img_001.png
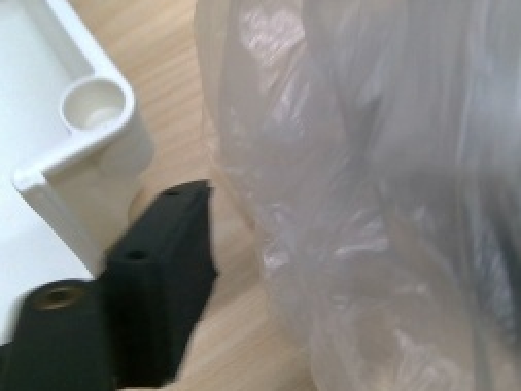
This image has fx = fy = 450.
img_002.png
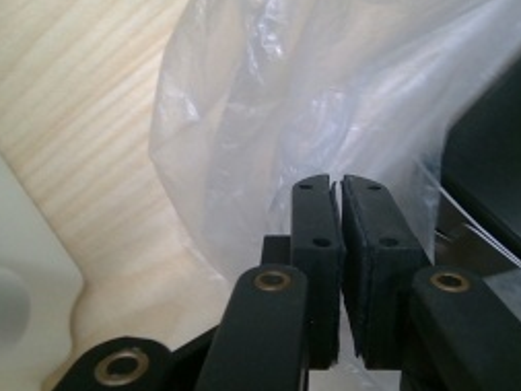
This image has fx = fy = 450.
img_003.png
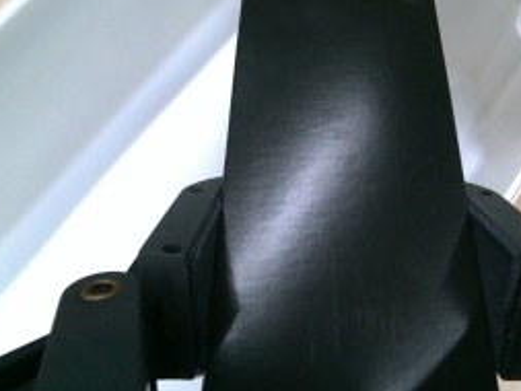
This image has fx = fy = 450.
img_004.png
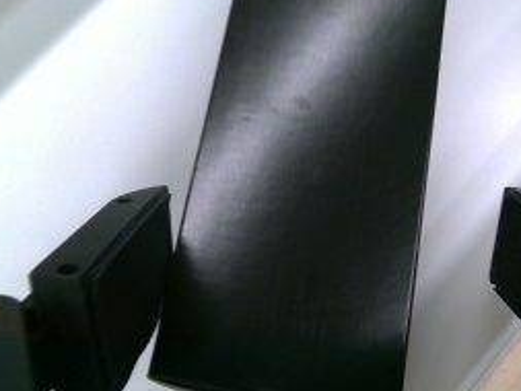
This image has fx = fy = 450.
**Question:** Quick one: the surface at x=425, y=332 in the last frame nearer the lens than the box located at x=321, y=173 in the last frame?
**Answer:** No.

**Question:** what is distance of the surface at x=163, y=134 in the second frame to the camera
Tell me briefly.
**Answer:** I'd say 162 mm.

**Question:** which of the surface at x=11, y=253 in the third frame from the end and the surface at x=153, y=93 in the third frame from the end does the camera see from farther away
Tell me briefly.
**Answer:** I think the surface at x=153, y=93 in the third frame from the end.

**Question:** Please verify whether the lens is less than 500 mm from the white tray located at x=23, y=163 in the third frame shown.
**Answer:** Yes.

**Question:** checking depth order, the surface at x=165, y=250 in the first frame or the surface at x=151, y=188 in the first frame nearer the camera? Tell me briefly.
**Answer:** The surface at x=165, y=250 in the first frame is the nearer one.

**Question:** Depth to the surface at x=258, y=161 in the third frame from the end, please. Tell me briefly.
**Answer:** It's 145 mm away.

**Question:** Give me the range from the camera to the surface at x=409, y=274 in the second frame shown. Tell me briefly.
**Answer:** About 78 mm from the camera.

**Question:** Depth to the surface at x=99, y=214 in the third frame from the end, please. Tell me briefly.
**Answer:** 157 mm, roughly.

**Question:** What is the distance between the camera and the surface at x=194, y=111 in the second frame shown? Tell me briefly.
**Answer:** 162 mm, roughly.

